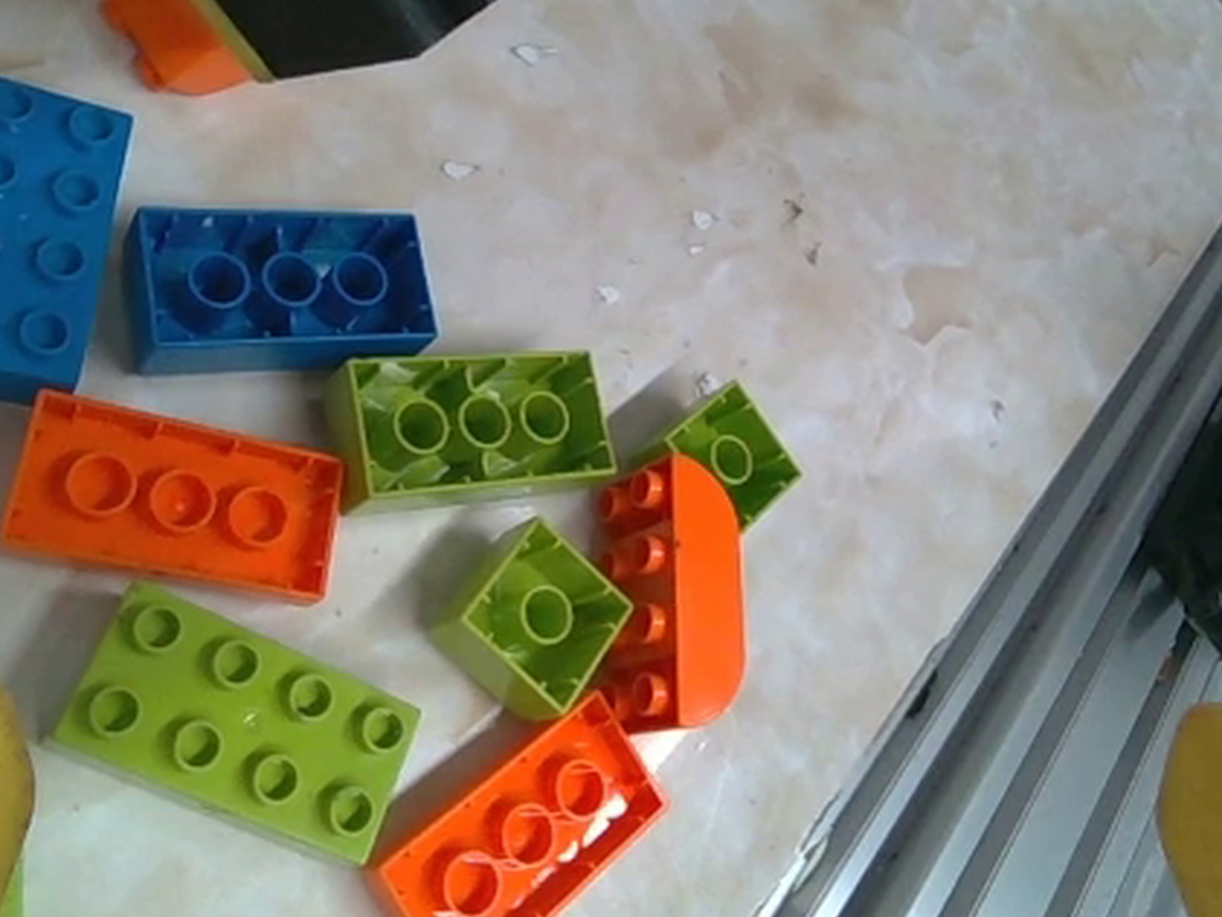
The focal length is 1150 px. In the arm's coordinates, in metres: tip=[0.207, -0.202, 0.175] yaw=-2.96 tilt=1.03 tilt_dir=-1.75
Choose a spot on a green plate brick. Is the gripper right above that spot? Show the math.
Green plate brick: pixel (230, 718)
Going straight down, the gripper lands at: (163, 843)
Gap right in the picture ≈ 0.005 m
Gap up in the picture ≈ 0.021 m
Picture right, in the arm's axes = (cos(yaw), sin(yaw)) = (cos(-2.96), sin(-2.96)) = (-0.984, -0.181)
Picture up, in the arm's axes = (-sin(yaw), cos(yaw)) = (0.181, -0.984)
Move = gap right * picture right + gap up * picture up = 0.005 * (-0.984, -0.181) + 0.021 * (0.181, -0.984) = (-0.001, -0.022) m
Goal = tip + move = (0.207, -0.202) + (-0.001, -0.022) = (0.206, -0.224) m
Length of the move = sqrt((-0.001)^2 + (-0.022)^2) = 0.022 m
Lined up (within 0.02 m)? 0.022 >= 0.02, so no
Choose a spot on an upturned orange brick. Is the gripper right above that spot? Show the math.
Upturned orange brick: pixel (521, 843)
Going straight down, the gripper lands at: (163, 843)
Gap right in the picture ≈ 0.074 m
Gap up in the picture ≈ 0.003 m
Picture right, in the arm's axes = (cos(yaw), sin(yaw)) = (cos(-2.96), sin(-2.96)) = (-0.984, -0.181)
Picture up, in the arm's axes = (-sin(yaw), cos(yaw)) = (0.181, -0.984)
Move = gap right * picture right + gap up * picture up = 0.074 * (-0.984, -0.181) + 0.003 * (0.181, -0.984) = (-0.072, -0.016) m
Goal = tip + move = (0.207, -0.202) + (-0.072, -0.016) = (0.135, -0.218) m
Length of the move = sqrt((-0.072)^2 + (-0.016)^2) = 0.074 m
Lined up (within 0.02 m)? 0.074 >= 0.02, so no
